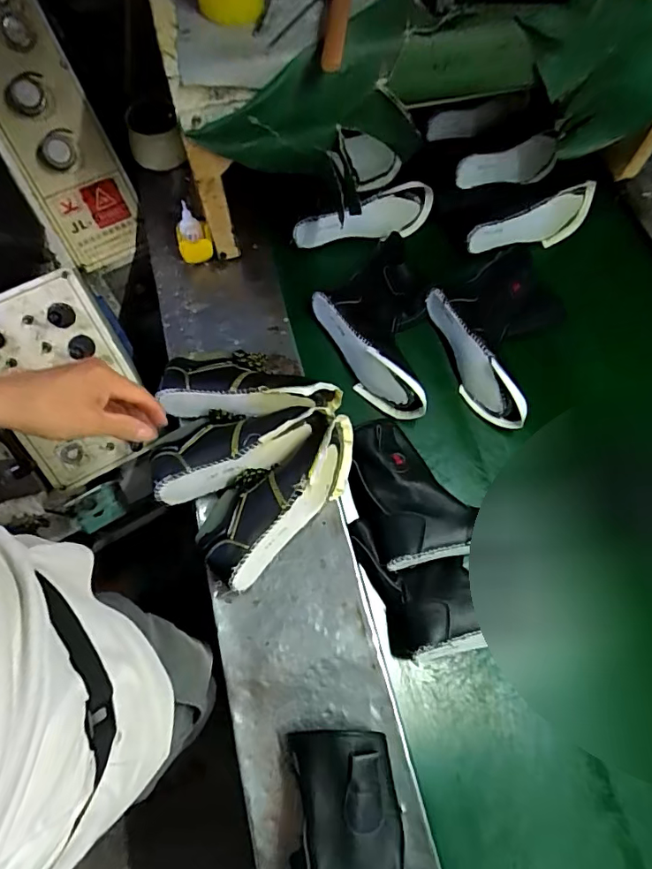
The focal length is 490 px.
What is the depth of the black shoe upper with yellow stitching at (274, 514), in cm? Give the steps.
Opposite edges: (351, 423), (208, 568)
Physical size ≈ 30.5 cm
Size in pixels = sqrt((351 - 208)^2 + (568 - 423)^2) = 204 px
Distance from the camera = focal length * physical size / size in pixels = 490 * 30.5 / 204 = 73.3 cm
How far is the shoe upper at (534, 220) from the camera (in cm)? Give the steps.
Opposite edges: (467, 249), (593, 197)
Physical size ≈ 27.9 cm
Size in pixels = sqrt((593 - 467)^2 + (249 - 197)^2) = 136 px
Distance from the camera = focal length * physical size / size in pixels = 490 * 27.9 / 136 = 100.5 cm
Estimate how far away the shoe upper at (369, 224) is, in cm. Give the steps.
Opposite edges: (294, 244), (433, 195)
Physical size ≈ 29.5 cm
Size in pixels = sqrt((433 - 294)^2 + (244 - 195)^2) = 147 px
Distance from the camera = focal length * physical size / size in pixels = 490 * 29.5 / 147 = 98.3 cm
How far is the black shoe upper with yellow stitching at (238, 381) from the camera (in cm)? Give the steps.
Opposite edges: (155, 396), (341, 390)
Physical size ≈ 30.6 cm
Size in pixels = sqrt((341 - 155)^2 + (396 - 390)^2) = 186 px
Distance from the camera = focal length * physical size / size in pixels = 490 * 30.6 / 186 = 80.6 cm
